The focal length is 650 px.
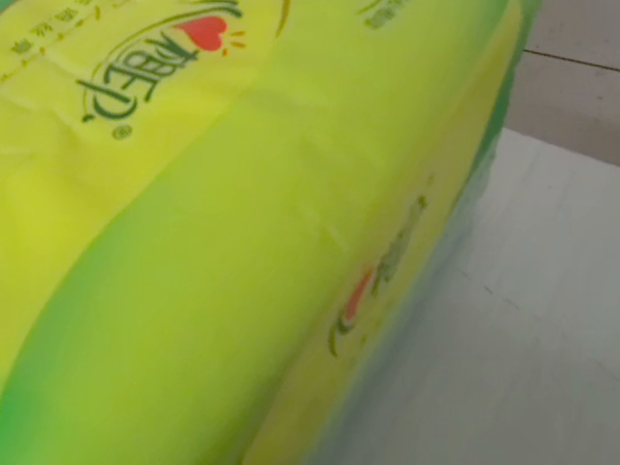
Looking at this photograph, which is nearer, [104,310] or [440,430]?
[104,310]

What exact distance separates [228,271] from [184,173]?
0.062 feet

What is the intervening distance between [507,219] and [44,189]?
0.389ft

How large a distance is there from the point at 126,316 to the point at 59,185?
2.7cm

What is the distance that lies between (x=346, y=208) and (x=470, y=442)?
2.46 inches

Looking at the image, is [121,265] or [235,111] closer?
[121,265]

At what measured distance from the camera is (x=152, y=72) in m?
0.115

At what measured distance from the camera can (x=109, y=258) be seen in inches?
3.40

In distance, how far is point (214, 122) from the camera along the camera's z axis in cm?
10.7

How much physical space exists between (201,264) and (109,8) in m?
0.069

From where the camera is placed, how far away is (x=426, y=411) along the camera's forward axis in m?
0.143

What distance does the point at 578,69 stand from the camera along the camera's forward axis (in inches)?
10.55

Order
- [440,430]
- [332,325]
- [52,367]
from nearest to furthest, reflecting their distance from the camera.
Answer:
[52,367], [332,325], [440,430]

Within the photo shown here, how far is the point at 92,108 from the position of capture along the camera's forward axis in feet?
0.355

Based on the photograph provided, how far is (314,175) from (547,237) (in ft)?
0.294

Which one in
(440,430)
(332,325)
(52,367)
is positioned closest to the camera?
(52,367)

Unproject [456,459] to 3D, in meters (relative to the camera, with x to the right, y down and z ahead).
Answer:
(0.025, 0.038, 0.138)

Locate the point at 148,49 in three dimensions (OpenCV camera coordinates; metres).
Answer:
(-0.031, -0.033, 0.120)

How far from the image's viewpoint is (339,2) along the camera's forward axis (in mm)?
129

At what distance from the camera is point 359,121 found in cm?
10.8

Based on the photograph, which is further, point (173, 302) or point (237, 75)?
point (237, 75)

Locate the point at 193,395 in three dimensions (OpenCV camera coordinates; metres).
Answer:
(-0.014, 0.018, 0.078)

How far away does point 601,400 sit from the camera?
0.148 metres
